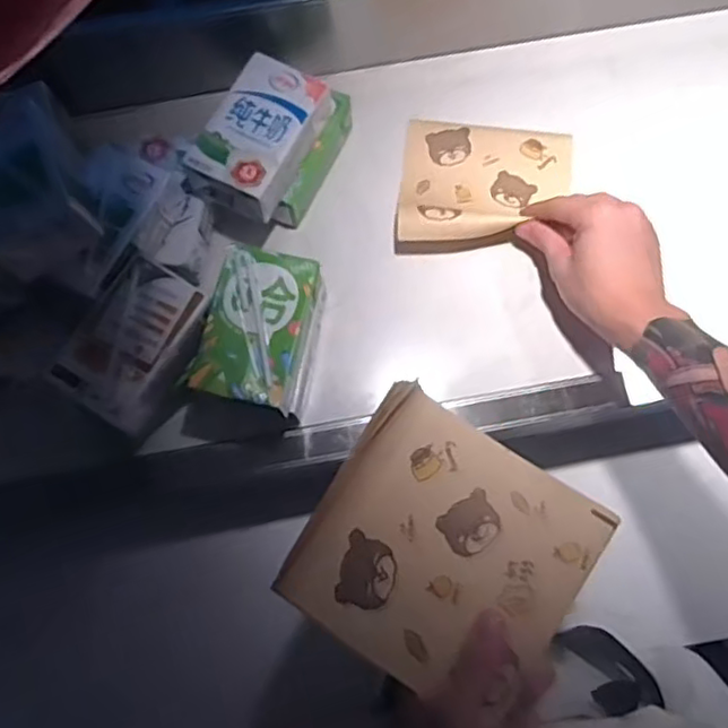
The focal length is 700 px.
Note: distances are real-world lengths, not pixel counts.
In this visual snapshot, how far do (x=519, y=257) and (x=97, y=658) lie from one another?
514 millimetres

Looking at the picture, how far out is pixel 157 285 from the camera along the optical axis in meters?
0.48

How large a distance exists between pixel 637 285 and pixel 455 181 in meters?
0.18

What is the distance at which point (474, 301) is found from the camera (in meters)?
0.57

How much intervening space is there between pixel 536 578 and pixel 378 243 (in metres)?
0.30

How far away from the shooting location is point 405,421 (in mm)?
406

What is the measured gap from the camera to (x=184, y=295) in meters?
0.48

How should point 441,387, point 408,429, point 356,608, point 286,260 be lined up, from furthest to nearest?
1. point 441,387
2. point 286,260
3. point 408,429
4. point 356,608

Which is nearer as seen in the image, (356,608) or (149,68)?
(356,608)

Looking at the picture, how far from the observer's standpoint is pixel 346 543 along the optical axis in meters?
0.37

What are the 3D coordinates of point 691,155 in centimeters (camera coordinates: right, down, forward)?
(28.2, -18.0, 60.5)

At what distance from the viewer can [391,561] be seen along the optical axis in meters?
0.38

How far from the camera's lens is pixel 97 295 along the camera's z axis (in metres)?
0.48

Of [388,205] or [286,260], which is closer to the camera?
[286,260]

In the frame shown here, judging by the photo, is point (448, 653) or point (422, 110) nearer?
point (448, 653)

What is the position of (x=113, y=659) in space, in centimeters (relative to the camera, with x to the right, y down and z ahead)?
(-23.1, 27.3, 64.7)

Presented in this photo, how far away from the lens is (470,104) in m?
0.60

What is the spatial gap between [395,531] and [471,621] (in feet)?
0.21

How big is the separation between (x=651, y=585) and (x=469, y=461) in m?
0.33

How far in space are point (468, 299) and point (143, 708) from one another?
1.578 ft

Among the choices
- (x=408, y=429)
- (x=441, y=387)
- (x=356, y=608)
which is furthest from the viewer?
(x=441, y=387)

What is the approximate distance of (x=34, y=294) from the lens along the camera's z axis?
50.4cm

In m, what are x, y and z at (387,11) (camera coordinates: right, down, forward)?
(0.027, -0.405, 0.806)
